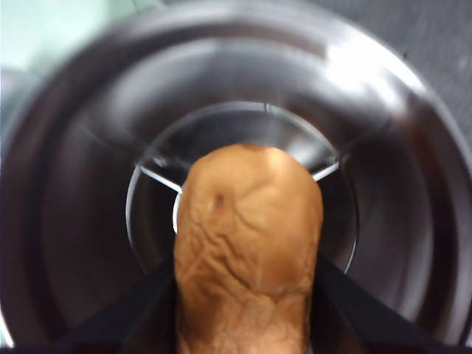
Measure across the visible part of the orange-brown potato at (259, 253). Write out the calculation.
Real size ≈ 4.0 cm
Edge pixels: (175, 245), (315, 259)
Size in pixels = √((315 - 175)² + (259 - 245)²) = 141 px
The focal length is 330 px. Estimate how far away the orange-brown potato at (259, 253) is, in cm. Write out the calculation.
Depth = focal length × real size / size in pixels = 330 × 4.0 / 141 = 9.4 cm
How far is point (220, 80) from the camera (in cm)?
20.6
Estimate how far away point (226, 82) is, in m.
0.21
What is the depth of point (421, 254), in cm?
14.2
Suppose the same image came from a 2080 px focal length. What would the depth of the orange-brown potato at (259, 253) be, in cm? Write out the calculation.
Depth = focal length × real size / size in pixels = 2080 × 4.0 / 141 = 59.0 cm
